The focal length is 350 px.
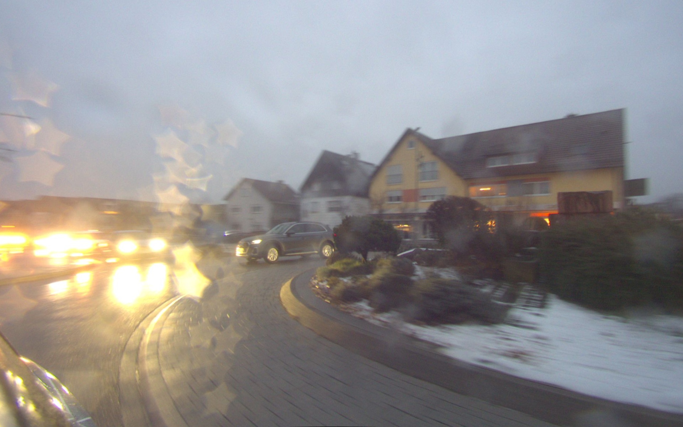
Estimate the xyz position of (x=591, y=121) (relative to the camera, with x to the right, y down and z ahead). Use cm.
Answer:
(2361, -813, 3281)

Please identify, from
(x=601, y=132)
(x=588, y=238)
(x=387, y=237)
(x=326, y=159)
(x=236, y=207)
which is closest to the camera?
(x=588, y=238)

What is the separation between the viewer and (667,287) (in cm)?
449

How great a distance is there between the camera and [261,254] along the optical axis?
14137 millimetres

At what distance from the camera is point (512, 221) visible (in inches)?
261

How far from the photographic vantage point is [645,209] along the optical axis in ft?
21.8

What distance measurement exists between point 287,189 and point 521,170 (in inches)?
1610

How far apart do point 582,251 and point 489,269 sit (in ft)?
4.36

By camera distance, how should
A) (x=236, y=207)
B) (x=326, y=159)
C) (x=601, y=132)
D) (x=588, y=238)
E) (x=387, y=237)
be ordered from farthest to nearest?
1. (x=236, y=207)
2. (x=326, y=159)
3. (x=601, y=132)
4. (x=387, y=237)
5. (x=588, y=238)

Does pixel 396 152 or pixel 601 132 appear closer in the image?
pixel 601 132

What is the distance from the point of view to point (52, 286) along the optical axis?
890 centimetres

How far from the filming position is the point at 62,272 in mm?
12276

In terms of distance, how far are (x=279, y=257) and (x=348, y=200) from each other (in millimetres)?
32305

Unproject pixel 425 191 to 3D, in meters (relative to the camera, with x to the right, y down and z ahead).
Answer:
(9.57, -2.18, 37.93)

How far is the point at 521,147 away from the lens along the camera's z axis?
107ft

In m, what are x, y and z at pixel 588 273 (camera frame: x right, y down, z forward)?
(3.49, 0.83, 4.91)

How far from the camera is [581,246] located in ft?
17.5

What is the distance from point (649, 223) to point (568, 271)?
4.29ft

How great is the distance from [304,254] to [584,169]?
26.2 m

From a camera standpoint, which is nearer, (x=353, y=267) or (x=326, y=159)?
(x=353, y=267)

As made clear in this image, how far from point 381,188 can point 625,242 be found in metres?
36.7

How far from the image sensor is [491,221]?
662cm
